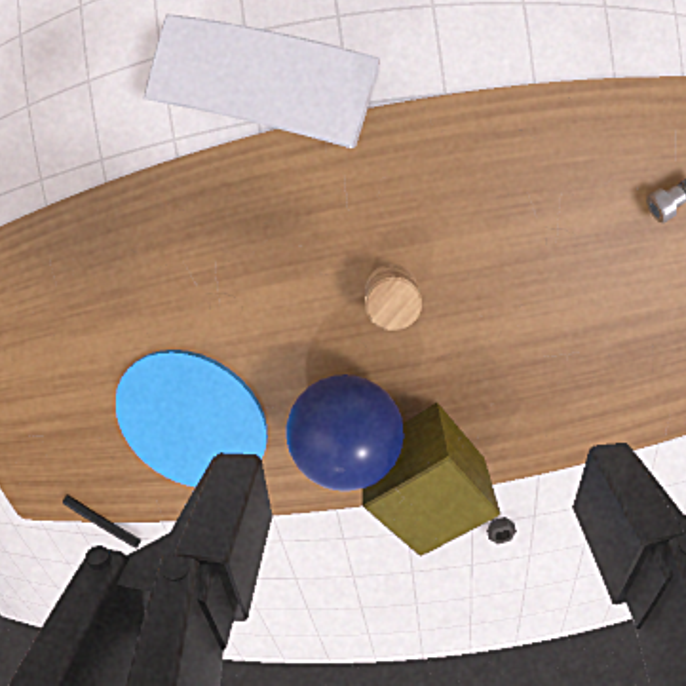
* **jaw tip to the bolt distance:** 19 centimetres.
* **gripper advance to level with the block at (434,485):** 8 centimetres.
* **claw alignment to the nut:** 7 centimetres to the right; 15 centimetres down.
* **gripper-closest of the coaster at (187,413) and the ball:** The ball.
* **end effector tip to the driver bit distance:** 29 centimetres.
